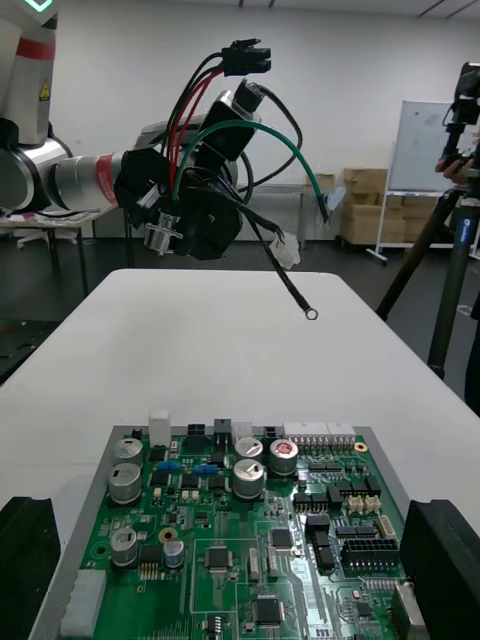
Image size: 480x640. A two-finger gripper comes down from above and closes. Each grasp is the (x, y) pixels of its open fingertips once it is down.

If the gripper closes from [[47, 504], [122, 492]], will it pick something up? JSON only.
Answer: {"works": false, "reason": "finger_hits_object"}

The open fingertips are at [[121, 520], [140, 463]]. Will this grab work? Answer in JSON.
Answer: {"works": false, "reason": "blocked"}

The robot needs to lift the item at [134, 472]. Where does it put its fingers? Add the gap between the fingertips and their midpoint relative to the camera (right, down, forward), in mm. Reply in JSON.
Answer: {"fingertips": [[89, 497], [160, 481]], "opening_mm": 40, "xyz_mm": [-63, 97, 225]}

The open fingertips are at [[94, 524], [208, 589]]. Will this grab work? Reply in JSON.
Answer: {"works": true}

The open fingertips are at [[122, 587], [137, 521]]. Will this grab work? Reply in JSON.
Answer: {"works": true}

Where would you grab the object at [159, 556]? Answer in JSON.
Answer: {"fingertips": [[106, 515], [190, 607]]}

